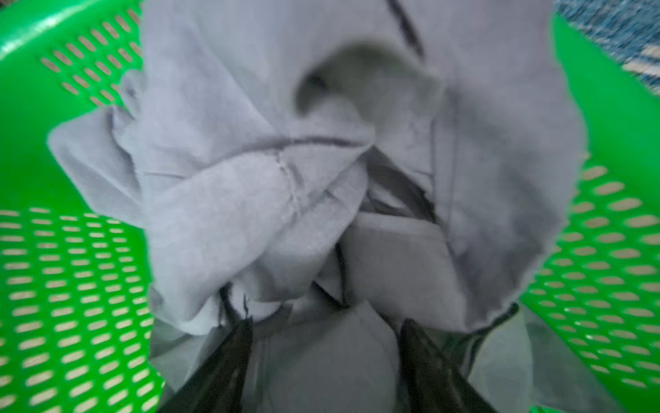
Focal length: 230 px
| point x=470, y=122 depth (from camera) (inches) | 3.0 |
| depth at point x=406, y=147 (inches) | 3.4 |
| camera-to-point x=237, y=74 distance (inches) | 2.8 |
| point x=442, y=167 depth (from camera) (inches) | 3.5 |
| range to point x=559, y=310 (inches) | 5.5 |
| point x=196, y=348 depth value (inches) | 4.5 |
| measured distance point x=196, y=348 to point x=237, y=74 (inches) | 4.7 |
